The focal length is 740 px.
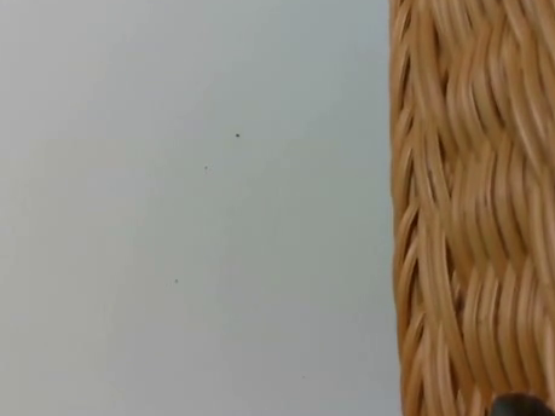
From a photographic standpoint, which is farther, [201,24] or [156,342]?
[201,24]

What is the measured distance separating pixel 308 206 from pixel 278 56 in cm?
7.4

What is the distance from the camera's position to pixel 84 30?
321 millimetres

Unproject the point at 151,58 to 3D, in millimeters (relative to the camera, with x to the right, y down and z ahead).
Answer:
(-55, -65, 329)

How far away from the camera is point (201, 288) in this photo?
312 mm

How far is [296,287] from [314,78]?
103 mm

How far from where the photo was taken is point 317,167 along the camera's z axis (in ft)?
1.140

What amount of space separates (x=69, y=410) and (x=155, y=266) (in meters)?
0.064

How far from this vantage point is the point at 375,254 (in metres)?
0.348

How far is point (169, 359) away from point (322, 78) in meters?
0.153

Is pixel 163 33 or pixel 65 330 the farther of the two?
pixel 163 33

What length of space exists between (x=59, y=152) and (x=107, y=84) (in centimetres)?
3.7

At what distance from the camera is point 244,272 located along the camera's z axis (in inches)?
12.64

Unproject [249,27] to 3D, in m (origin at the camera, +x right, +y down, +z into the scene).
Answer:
(-0.013, -0.085, 0.352)

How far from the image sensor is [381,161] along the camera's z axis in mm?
362

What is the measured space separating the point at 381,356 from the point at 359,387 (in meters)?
0.018

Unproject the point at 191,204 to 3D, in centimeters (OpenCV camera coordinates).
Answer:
(-3.7, -0.1, 31.9)

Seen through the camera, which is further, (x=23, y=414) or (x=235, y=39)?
(x=235, y=39)

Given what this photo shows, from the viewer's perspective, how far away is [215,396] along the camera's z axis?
303mm

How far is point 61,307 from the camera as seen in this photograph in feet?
0.950

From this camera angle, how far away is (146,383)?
0.965 feet
